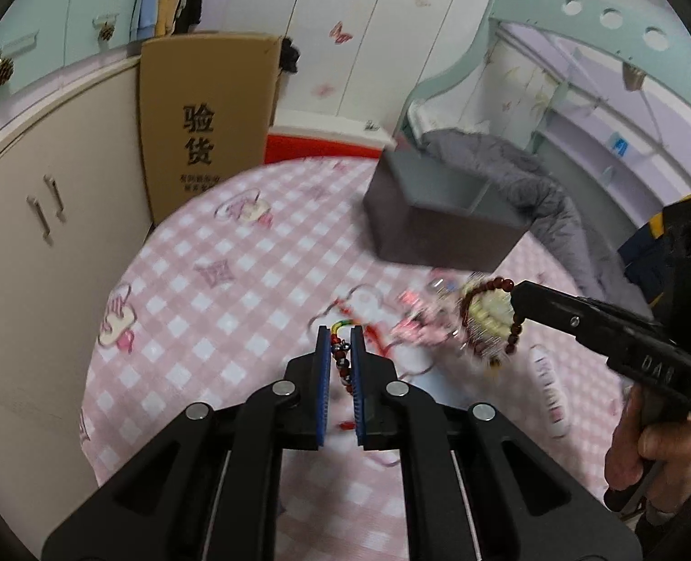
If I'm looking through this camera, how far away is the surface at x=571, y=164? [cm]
137.3 cm
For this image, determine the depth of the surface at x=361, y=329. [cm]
11.9 cm
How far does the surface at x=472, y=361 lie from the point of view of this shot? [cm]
19.8 cm
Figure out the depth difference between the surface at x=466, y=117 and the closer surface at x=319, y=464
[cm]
135.8 cm
